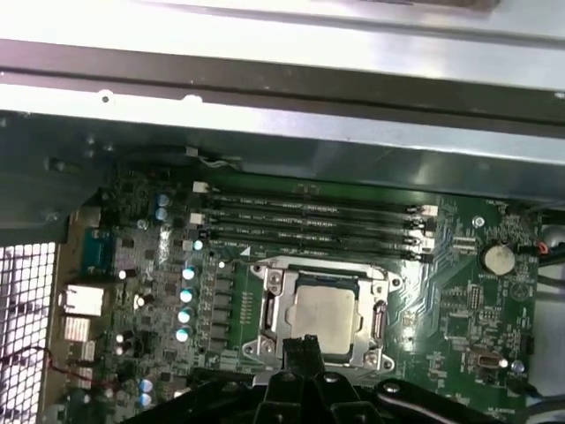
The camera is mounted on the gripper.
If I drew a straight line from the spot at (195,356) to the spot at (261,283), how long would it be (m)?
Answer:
approx. 0.067 metres
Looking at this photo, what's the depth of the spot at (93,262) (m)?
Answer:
approx. 0.231 metres
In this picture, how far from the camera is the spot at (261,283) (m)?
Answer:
approx. 0.237 metres
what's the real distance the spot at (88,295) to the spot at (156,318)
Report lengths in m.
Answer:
approx. 0.048 metres
